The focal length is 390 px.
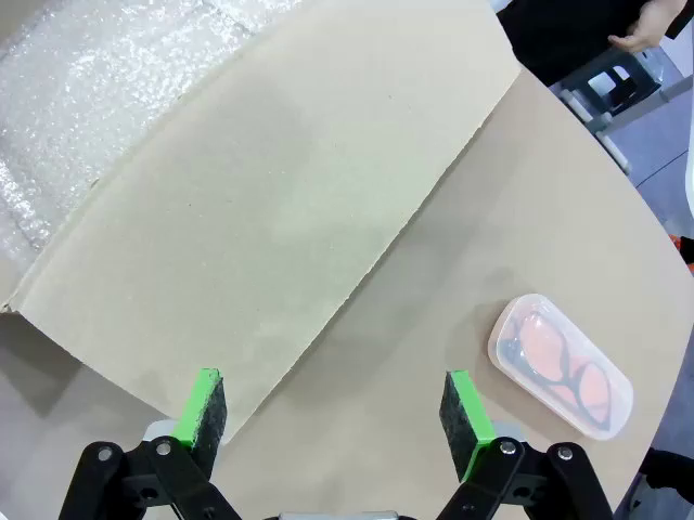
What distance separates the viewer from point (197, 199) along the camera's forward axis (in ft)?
0.51

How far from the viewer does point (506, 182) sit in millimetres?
281

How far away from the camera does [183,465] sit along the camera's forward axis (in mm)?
80

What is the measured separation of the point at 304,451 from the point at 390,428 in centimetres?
6.0

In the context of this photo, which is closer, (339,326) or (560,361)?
(339,326)

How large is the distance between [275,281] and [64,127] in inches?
7.99

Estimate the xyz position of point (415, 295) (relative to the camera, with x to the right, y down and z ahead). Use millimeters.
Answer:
(46, 18, 258)

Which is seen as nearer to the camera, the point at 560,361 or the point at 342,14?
the point at 342,14

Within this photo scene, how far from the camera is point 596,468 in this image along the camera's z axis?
0.923ft

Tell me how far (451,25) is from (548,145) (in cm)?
14.1

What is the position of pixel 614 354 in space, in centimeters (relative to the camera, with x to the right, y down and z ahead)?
(24.2, 7.9, 29.3)

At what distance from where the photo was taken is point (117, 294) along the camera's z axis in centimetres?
14.5

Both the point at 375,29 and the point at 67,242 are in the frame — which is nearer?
the point at 67,242

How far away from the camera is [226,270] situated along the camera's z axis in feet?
0.57

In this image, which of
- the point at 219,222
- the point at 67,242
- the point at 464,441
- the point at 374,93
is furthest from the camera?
the point at 374,93

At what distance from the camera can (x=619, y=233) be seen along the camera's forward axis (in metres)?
0.30

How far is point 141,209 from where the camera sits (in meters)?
0.14

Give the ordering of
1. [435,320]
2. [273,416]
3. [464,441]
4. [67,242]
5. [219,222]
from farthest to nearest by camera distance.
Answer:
[435,320] > [273,416] > [219,222] > [67,242] > [464,441]

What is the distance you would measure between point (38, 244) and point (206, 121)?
169 mm

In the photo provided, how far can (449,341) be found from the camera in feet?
0.85

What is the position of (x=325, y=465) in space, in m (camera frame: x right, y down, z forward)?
(-0.014, 0.131, 0.236)

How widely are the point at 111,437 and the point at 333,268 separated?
0.612 feet

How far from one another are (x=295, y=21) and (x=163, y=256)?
4.89 inches
